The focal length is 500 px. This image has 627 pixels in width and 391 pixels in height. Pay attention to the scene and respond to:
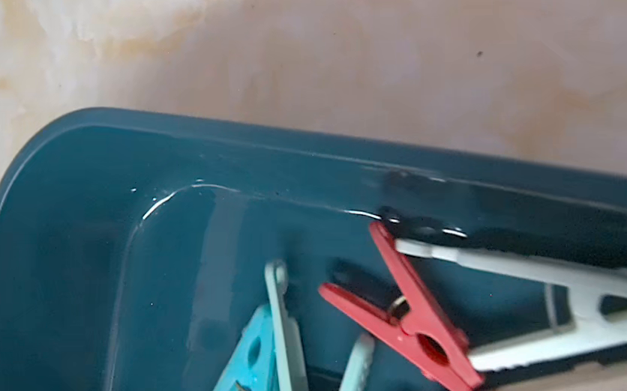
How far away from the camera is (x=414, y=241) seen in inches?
6.67

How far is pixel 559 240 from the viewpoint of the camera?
0.150m

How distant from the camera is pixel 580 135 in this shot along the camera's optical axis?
0.160m

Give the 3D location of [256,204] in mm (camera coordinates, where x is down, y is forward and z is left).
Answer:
(3, 197, 23)

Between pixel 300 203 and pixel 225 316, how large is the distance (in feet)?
0.175

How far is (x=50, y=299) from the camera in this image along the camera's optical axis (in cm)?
19.1

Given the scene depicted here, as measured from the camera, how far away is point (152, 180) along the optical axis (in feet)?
0.660

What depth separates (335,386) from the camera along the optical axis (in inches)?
7.12

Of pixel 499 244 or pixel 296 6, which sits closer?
pixel 499 244

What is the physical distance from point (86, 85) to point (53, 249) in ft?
0.295

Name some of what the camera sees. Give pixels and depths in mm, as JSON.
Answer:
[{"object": "storage box", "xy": [19, 252], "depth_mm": 177}]

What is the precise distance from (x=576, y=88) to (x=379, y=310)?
0.296 feet

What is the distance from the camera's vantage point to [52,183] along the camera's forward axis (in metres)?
0.174

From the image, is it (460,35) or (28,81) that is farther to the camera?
(28,81)

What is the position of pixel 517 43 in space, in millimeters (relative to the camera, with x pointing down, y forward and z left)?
(-46, 169, -66)

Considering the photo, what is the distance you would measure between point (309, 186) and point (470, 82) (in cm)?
6.3

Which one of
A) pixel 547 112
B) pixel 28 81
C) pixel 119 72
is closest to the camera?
pixel 547 112

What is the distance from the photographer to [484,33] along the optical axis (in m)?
0.173
